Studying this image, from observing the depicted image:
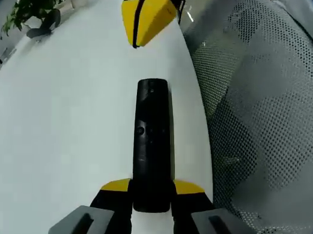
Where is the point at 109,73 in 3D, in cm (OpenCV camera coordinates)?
(-7.5, -6.9, 18.6)

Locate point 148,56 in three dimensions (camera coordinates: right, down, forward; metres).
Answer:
(-0.014, -0.102, 0.197)

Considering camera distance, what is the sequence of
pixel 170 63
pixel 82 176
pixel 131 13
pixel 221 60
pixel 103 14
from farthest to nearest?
pixel 103 14 → pixel 170 63 → pixel 221 60 → pixel 82 176 → pixel 131 13

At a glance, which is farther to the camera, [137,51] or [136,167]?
[137,51]

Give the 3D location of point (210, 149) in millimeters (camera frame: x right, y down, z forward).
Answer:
(71, 43, 151)

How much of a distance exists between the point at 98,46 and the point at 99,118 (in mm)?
165

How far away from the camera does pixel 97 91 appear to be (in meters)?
0.175

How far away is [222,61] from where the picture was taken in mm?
152

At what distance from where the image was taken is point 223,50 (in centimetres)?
15.0

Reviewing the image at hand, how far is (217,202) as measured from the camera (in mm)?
122

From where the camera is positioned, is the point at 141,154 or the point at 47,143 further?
the point at 47,143

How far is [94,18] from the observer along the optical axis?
27.6cm

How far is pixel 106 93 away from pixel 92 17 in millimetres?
353

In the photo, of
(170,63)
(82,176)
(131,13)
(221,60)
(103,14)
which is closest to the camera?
(131,13)

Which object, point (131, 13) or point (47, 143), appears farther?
point (47, 143)

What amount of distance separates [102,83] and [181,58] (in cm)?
13.5

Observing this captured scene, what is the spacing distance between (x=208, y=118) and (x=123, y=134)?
0.378ft

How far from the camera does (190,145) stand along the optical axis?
0.147 metres

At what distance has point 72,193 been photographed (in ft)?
0.400

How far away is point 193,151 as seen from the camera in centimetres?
14.4

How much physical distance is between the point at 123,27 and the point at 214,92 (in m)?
0.250

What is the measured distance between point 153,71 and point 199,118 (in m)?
0.097

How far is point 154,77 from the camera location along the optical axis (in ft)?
0.592
